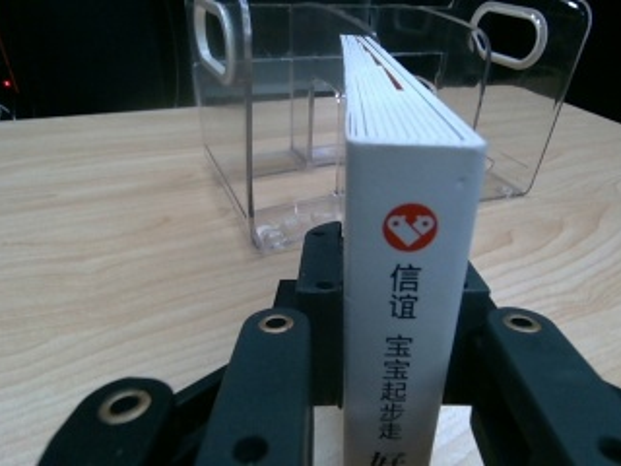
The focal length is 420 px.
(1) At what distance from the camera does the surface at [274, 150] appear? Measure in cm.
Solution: About 40.1cm
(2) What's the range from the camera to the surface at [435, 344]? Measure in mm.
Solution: About 70mm
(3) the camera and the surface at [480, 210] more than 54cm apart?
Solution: No
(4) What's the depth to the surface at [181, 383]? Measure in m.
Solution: About 0.190m
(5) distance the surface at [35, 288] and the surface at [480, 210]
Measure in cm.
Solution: About 30.0cm
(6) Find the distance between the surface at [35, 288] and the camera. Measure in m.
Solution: About 0.238m
